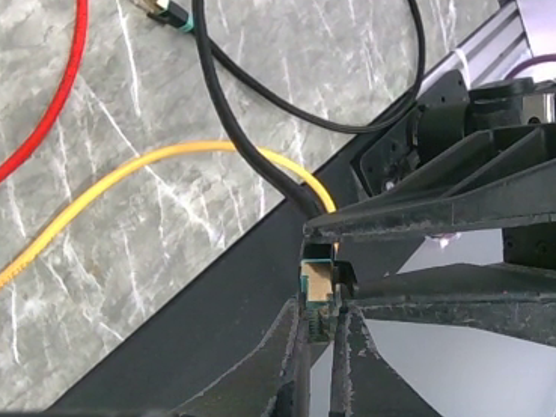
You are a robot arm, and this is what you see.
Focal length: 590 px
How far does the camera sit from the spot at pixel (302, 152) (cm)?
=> approximately 46.0 cm
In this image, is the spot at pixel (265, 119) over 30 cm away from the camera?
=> yes
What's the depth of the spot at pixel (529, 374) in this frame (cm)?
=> approximately 69.8 cm
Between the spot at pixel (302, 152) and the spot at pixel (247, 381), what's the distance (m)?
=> approximately 0.376 m
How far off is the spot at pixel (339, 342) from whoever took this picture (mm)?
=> approximately 111 mm
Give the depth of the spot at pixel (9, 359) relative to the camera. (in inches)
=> approximately 12.4 in
